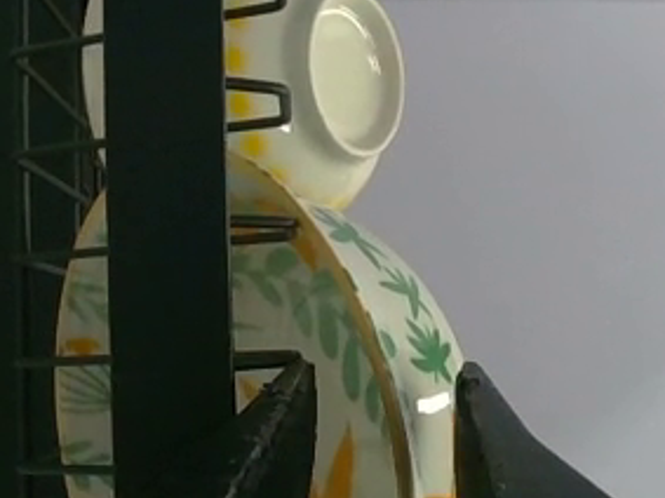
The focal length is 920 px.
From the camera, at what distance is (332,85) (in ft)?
0.90

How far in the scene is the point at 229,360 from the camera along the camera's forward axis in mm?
140

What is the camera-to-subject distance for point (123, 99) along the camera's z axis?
5.64 inches

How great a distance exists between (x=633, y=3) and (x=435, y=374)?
3.199 feet

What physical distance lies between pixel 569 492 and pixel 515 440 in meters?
0.02

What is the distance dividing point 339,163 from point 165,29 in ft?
0.46

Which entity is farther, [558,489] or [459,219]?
[459,219]

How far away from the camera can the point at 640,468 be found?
980 mm

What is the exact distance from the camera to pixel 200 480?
97 mm

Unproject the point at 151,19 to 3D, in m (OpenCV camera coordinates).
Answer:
(-0.027, -0.035, 0.144)

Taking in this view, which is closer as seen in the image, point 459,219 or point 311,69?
point 311,69

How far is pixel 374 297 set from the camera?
0.460 feet

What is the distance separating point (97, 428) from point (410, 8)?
0.86 metres

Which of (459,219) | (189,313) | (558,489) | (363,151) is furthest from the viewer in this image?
(459,219)

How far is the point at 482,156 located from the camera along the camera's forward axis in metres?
0.99

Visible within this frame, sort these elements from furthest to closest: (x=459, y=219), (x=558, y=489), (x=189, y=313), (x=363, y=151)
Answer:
(x=459, y=219) > (x=363, y=151) > (x=189, y=313) > (x=558, y=489)

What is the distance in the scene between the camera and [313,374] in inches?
5.69

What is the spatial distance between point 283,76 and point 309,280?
0.426 feet

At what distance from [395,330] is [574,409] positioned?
0.89m

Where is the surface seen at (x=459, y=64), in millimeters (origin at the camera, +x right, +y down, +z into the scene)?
(139, -200, 992)

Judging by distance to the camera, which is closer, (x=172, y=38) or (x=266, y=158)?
(x=172, y=38)

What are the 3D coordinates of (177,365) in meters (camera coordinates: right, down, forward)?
(-0.023, 0.017, 0.140)

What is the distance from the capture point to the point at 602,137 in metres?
1.00
